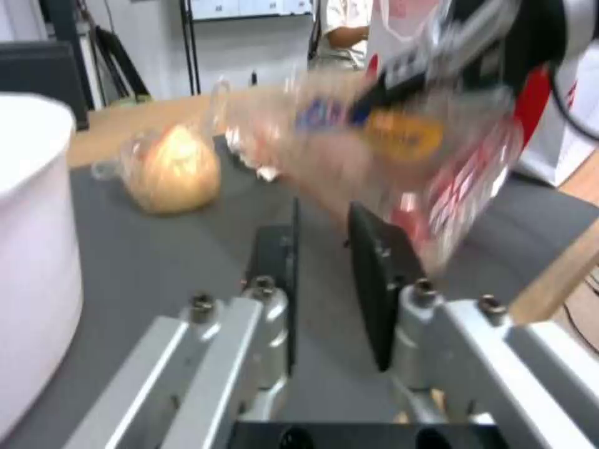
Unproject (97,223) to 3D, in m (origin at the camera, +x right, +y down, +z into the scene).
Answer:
(-0.191, -0.002, 0.284)

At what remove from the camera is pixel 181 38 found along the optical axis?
2508mm

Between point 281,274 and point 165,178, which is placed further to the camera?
point 165,178

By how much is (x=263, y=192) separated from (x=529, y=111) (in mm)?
290

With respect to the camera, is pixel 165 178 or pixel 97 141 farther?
pixel 97 141

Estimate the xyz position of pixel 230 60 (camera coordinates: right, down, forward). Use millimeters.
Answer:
(-635, -1160, 2813)

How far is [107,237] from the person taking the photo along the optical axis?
0.268 meters

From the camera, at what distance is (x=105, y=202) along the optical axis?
314 millimetres

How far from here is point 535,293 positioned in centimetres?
22.4

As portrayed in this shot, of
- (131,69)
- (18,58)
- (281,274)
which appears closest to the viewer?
(281,274)

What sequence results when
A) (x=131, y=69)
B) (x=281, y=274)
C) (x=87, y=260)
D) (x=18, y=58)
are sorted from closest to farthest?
(x=281, y=274) < (x=87, y=260) < (x=18, y=58) < (x=131, y=69)

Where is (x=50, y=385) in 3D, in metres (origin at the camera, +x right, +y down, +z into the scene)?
(-0.138, 0.067, 0.167)

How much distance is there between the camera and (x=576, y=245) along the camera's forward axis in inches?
10.51

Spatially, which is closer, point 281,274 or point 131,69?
point 281,274

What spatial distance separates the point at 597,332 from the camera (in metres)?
1.097

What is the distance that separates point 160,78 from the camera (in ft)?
8.286

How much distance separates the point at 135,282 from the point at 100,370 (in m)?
0.062

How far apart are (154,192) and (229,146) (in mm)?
159

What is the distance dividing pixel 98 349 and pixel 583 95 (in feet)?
1.541

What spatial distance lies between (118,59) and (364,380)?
2426 mm

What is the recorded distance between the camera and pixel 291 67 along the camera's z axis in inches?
123.67

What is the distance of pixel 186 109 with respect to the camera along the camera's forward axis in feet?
1.944

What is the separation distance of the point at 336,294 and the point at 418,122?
0.364 ft
